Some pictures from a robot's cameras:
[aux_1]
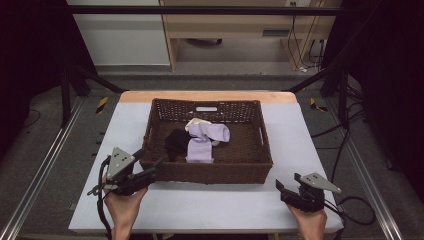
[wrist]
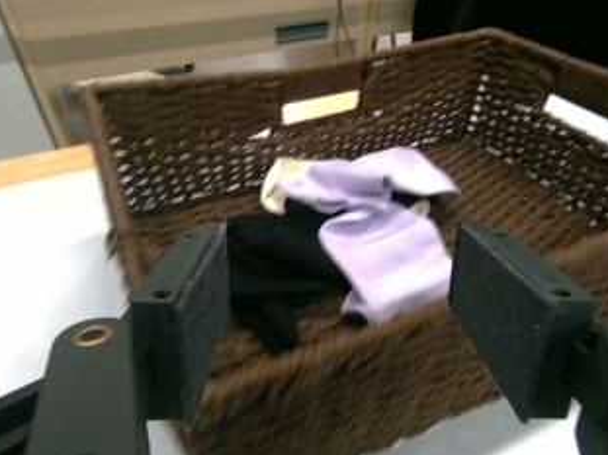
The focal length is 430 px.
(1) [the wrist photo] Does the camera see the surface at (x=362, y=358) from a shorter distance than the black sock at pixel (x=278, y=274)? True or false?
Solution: true
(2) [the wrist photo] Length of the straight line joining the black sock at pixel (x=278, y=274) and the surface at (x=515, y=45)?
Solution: 31.4 cm
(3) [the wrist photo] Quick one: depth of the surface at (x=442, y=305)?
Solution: 15.7 cm
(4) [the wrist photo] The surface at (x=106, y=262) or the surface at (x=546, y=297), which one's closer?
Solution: the surface at (x=546, y=297)
